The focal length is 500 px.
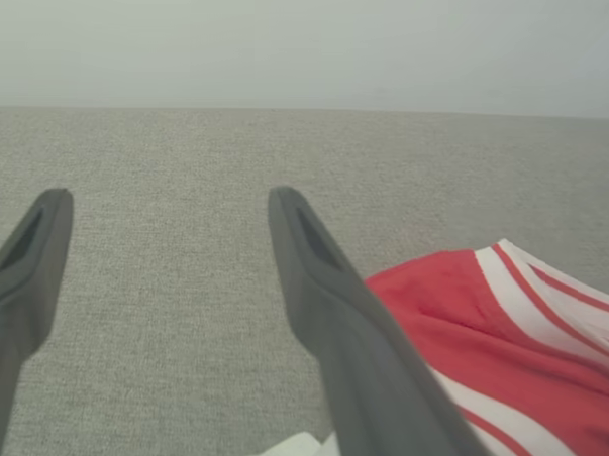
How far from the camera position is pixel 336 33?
63.3 centimetres

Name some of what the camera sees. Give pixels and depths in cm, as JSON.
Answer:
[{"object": "garment", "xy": [605, 365], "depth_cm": 22.1}]

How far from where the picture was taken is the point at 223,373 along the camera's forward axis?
0.751ft

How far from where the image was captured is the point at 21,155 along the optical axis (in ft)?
1.133

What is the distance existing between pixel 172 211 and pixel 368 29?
43.9 centimetres

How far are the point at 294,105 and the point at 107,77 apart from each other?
0.853ft

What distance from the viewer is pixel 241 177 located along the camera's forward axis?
354 mm

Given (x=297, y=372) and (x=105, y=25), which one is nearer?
(x=297, y=372)

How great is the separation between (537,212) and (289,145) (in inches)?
6.90

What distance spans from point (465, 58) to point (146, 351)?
60.6 cm

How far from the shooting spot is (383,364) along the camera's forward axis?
7.5 centimetres

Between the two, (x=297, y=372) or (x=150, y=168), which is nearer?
(x=297, y=372)

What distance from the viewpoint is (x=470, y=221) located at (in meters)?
0.344

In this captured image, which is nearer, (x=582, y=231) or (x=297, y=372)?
(x=297, y=372)

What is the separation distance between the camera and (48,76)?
1.947 ft

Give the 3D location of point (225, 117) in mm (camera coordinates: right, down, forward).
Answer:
(-72, -102, 448)

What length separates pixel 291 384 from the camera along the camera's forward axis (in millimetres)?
231

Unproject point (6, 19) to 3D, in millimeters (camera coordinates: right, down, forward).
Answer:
(-373, -264, 536)
